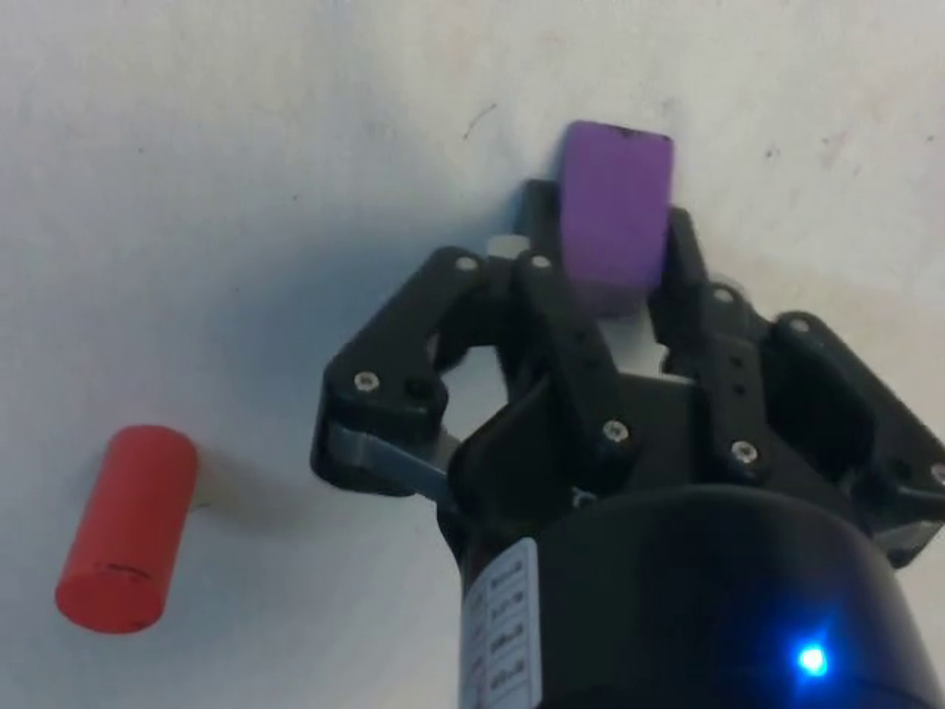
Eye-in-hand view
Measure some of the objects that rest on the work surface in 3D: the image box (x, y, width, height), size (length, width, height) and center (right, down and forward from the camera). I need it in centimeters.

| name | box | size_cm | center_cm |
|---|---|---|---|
| red cylinder | [56, 425, 142, 209] | [2.7, 2.2, 6.3] | [-9.9, 4.7, 26.7] |

